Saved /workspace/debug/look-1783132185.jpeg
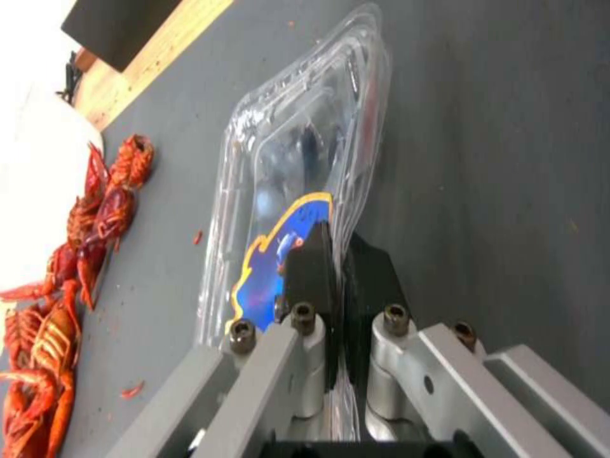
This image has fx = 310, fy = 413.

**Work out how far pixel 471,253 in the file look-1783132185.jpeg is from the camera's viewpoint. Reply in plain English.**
12.1 cm, roughly.

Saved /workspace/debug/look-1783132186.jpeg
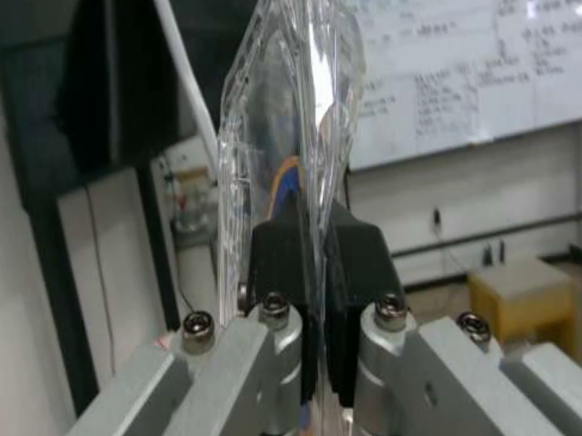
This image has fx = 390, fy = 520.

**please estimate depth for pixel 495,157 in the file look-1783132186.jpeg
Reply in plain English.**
The camera is 272.5 cm from pixel 495,157 in the file look-1783132186.jpeg.

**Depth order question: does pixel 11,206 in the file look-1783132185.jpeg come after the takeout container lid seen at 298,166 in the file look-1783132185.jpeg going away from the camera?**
yes

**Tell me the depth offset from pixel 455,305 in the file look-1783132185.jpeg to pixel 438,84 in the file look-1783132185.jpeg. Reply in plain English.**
By about 2.8 cm.

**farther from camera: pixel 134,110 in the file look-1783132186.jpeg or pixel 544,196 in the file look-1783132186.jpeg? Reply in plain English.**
Pixel 544,196 in the file look-1783132186.jpeg is farther.

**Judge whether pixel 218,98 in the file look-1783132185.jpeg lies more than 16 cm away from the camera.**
yes

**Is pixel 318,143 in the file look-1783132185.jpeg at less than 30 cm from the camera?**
yes

